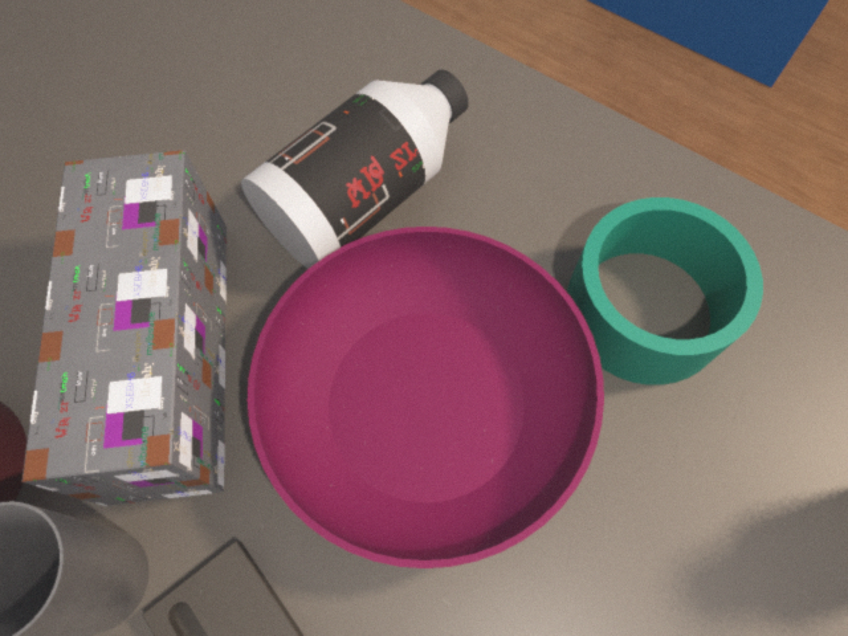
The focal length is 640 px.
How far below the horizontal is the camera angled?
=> 66 deg
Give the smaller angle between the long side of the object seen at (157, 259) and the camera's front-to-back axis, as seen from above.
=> 5 deg
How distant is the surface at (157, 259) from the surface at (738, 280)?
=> 29.6 cm
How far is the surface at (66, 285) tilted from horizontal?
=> 0 deg
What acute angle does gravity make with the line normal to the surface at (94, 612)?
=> 89 deg
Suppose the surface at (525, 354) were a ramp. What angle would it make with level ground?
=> 31 deg
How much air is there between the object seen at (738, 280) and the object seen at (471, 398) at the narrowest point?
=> 0.8 cm
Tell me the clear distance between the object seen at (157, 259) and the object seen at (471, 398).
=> 2.5 cm
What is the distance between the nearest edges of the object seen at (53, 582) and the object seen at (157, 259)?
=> 1.0 cm
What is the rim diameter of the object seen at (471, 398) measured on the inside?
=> 16.5 cm
